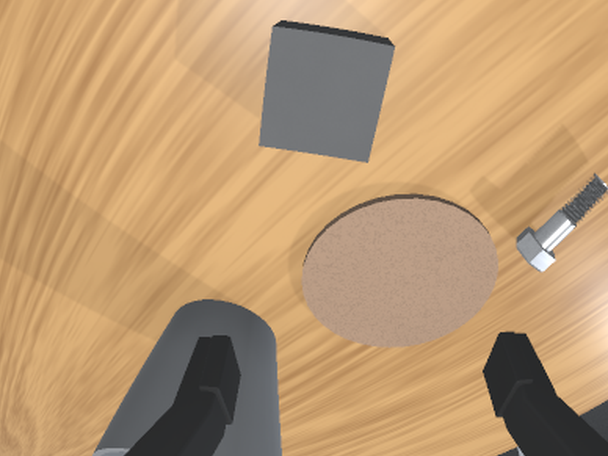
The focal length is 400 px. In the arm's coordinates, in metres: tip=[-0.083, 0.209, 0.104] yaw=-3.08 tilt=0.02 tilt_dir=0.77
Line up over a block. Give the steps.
Block: at (323, 90)
Where the gripper would land: (358, 222)
Error right in the image ≈ -0.013 m
Error up in the image ≈ 0.063 m
Image right, in the arm's axes = (cos(yaw), sin(yaw)) = (cos(-3.08), sin(-3.08)) = (-0.998, -0.062)
Image up, in the arm's axes = (-sin(yaw), cos(yaw)) = (0.062, -0.998)
Move = error right · image right + error up · image up = -0.013 · (-0.998, -0.062) + 0.063 · (0.062, -0.998) = (0.017, -0.062) m
Target = tip + move = (-0.083, 0.209) + (0.017, -0.062) = (-0.066, 0.147) m
Distance to move = √(0.017² + (-0.062)²) = 0.064 m
Lined up before moving (within 0.02 m)? 0.064 ≥ 0.02, so no
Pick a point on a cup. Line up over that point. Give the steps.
Cup: at (253, 417)
Where the gripper would land: (358, 222)
Error right in the image ≈ -0.045 m
Error up in the image ≈ -0.058 m
Image right, in the arm's axes = (cos(yaw), sin(yaw)) = (cos(-3.08), sin(-3.08)) = (-0.998, -0.062)
Image up, in the arm's axes = (-sin(yaw), cos(yaw)) = (0.062, -0.998)
Move = error right · image right + error up · image up = -0.045 · (-0.998, -0.062) + (-0.058) · (0.062, -0.998) = (0.041, 0.061) m
Target = tip + move = (-0.083, 0.209) + (0.041, 0.061) = (-0.042, 0.270) m
Distance to move = √(0.041² + 0.061²) = 0.073 m
Lined up before moving (within 0.02 m)? 0.073 ≥ 0.02, so no
